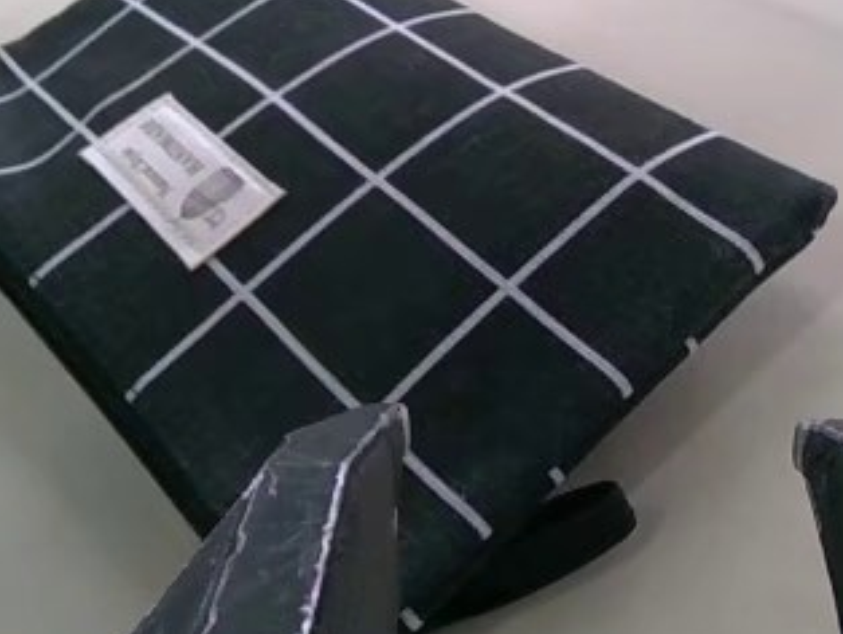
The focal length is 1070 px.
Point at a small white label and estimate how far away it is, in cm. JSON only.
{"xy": [200, 194], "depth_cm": 22.8}
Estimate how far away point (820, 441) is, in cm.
9.7
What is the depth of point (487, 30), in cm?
24.5
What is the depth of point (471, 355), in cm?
18.9
